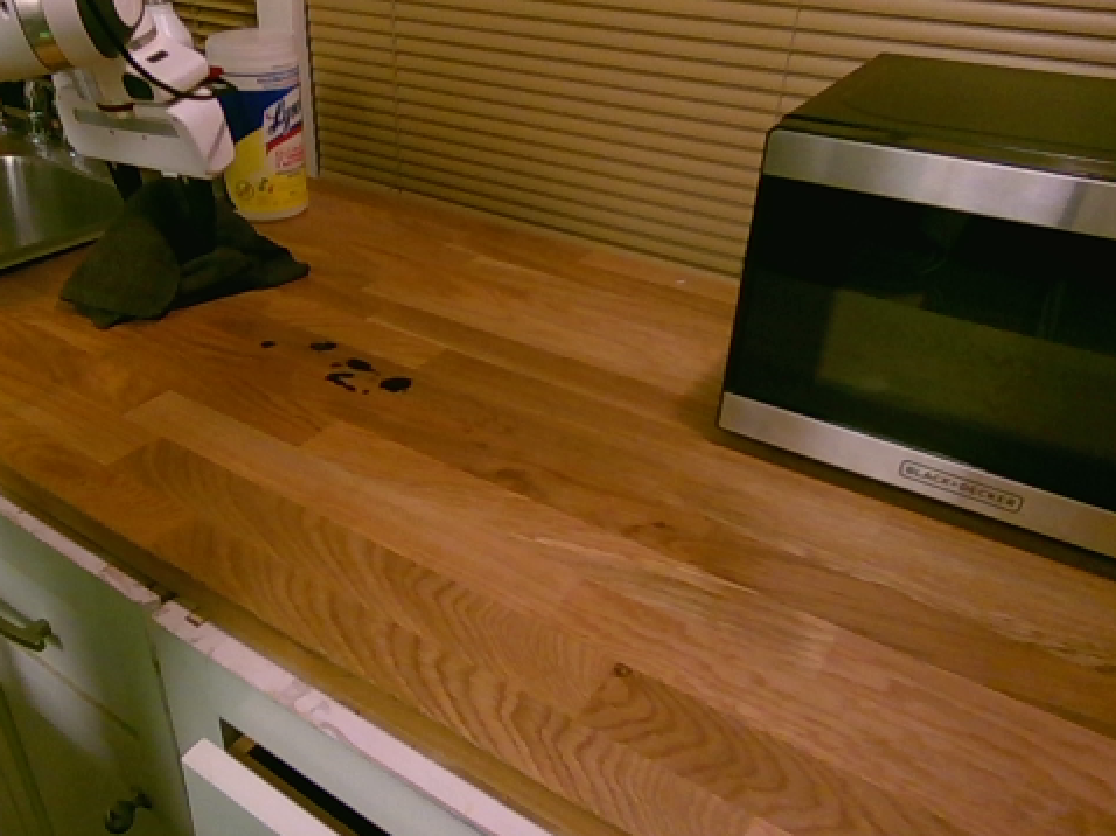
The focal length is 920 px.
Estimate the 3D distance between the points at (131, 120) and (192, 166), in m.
0.075
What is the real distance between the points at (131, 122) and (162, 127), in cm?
4.1
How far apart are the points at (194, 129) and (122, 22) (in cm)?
11.7
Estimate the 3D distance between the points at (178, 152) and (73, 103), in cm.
13.2
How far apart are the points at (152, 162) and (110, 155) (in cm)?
6.0
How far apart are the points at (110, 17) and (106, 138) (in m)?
0.208
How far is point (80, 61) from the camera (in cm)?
71.8
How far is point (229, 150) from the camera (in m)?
0.849
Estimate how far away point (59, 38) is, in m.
0.694
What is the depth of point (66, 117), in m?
0.906
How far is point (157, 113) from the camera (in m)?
0.812
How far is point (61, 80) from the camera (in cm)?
89.6
